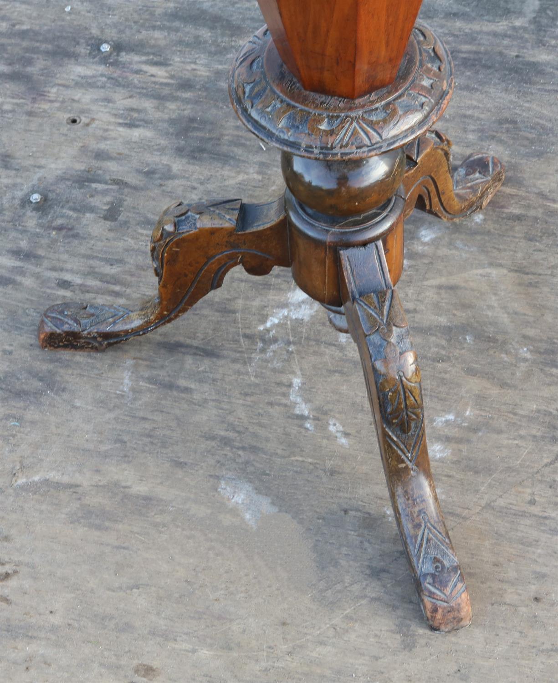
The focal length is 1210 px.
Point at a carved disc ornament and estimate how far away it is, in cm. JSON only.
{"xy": [339, 115], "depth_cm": 96.9}
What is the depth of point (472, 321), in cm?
131.8
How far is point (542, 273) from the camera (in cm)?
135.1
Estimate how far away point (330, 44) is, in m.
0.920
